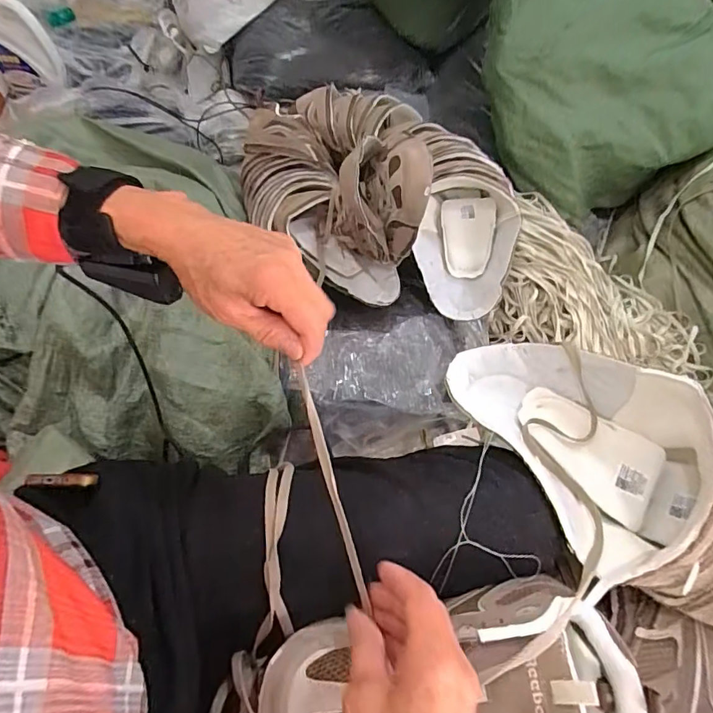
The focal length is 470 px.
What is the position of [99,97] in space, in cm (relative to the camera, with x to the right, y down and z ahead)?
(-55.1, -55.9, 97.7)

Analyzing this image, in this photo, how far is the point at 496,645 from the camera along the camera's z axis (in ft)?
1.00

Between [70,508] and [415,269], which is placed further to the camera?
[415,269]

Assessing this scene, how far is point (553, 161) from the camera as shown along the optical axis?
2.743 ft

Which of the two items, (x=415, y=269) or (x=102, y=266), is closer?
(x=102, y=266)

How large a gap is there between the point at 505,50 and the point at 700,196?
17.55 inches

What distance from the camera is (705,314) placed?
0.80m

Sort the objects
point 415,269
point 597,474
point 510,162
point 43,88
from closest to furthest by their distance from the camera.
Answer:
point 597,474
point 415,269
point 510,162
point 43,88

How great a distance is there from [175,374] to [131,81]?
1021 millimetres

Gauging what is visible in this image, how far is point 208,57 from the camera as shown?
1.07m

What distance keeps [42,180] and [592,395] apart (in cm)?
45.5

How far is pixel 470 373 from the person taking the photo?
462 mm

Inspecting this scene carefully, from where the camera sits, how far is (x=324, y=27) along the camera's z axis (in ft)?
3.49

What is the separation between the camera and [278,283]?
0.914 feet

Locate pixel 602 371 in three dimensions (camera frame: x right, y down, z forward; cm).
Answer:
(21.9, 1.1, 41.4)

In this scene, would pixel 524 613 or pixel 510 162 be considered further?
pixel 510 162

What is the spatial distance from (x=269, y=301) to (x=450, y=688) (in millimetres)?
221

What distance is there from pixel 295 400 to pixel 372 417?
11.6cm

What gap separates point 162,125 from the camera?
99.2cm

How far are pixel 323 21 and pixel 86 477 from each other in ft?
3.71

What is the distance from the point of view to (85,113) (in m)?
0.98

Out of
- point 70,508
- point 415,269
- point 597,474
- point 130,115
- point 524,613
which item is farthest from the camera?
point 130,115

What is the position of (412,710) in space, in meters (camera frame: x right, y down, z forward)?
(0.026, 0.164, 0.233)
